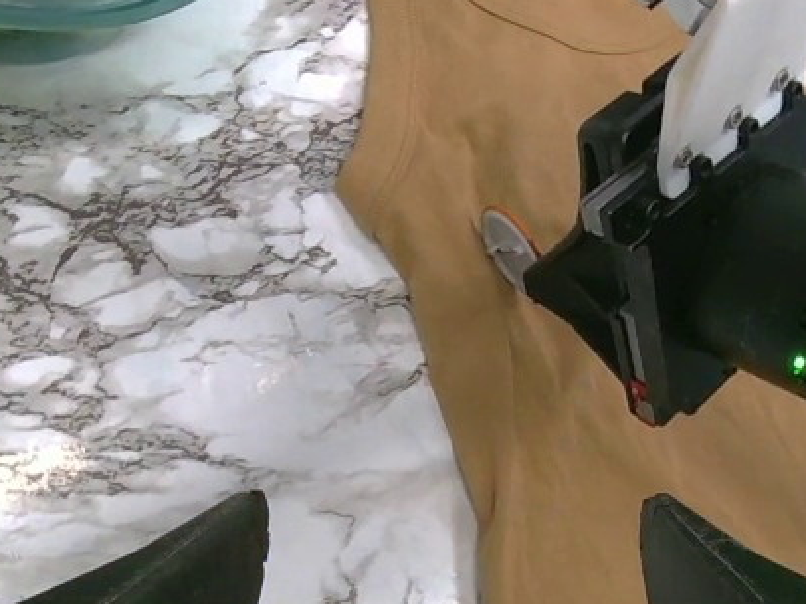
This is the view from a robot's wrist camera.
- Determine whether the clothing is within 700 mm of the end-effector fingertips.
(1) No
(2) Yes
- 2
